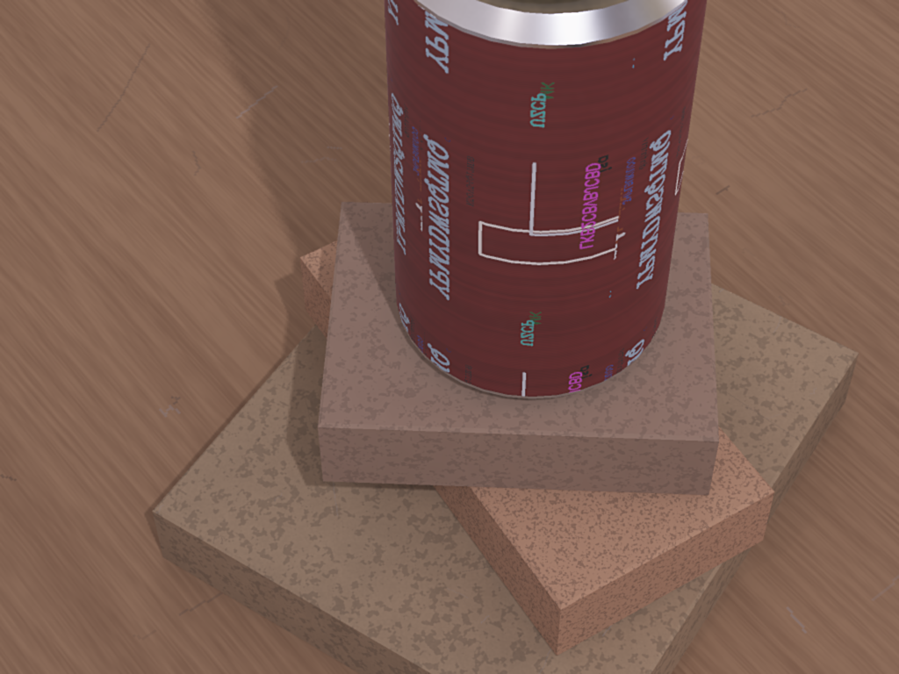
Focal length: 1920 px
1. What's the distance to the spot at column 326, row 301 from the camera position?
It's about 51.3 cm away.
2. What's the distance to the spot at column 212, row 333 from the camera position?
It's about 56.2 cm away.
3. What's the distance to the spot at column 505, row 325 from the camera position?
It's about 43.0 cm away.
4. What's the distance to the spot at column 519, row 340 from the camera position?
It's about 43.4 cm away.
